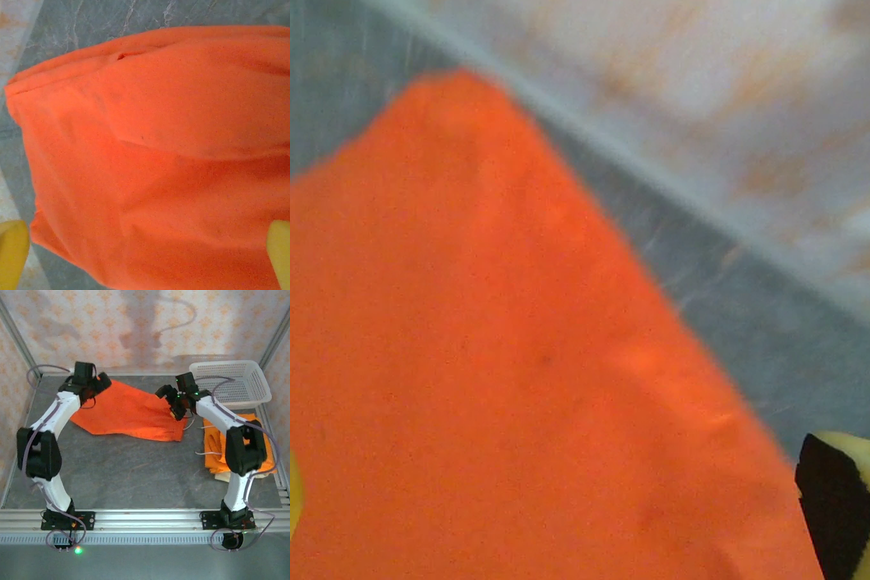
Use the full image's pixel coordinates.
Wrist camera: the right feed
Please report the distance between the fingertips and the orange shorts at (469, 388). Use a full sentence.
The distance separating the orange shorts at (469, 388) from the fingertips is 7.1 in.
